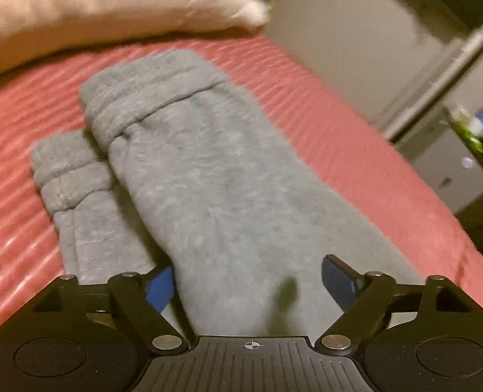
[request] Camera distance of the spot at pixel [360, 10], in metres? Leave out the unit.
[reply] 1.31
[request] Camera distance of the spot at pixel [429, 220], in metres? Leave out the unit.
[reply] 0.42
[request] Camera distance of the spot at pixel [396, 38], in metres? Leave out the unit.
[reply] 1.30
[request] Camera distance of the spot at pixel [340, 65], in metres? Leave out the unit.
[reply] 1.56
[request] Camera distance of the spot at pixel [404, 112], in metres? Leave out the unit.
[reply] 1.30
